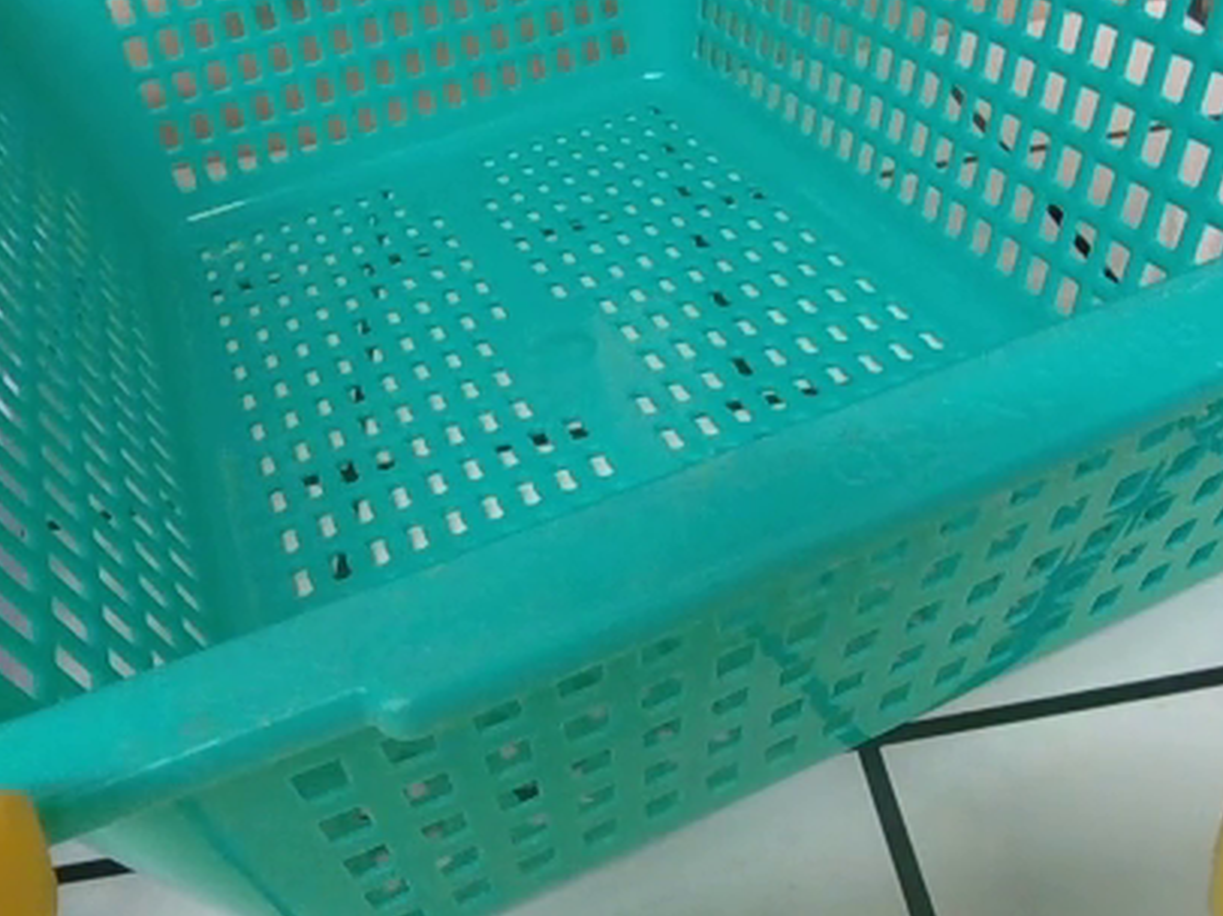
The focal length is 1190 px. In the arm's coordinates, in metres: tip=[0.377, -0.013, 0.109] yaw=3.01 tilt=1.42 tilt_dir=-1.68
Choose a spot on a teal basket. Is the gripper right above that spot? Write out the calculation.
Teal basket: at (495, 320)
Going straight down, the gripper lands: below the image
Gap right in the image ≈ -0.046 m
Gap up in the image ≈ 0.228 m
Image right, in the arm's axes = (cos(yaw), sin(yaw)) = (cos(3.01), sin(3.01)) = (-0.991, 0.131)
Image up, in the arm's axes = (-sin(yaw), cos(yaw)) = (-0.131, -0.991)
Move = gap right · image right + gap up · image up = -0.046 · (-0.991, 0.131) + 0.228 · (-0.131, -0.991) = (0.016, -0.232) m
Target = tip + move = (0.377, -0.013) + (0.016, -0.232) = (0.393, -0.245) m
Length of the move = √(0.016² + (-0.232)²) = 0.233 m
Lined up (within 0.02 m)? 0.233 ≥ 0.02, so no
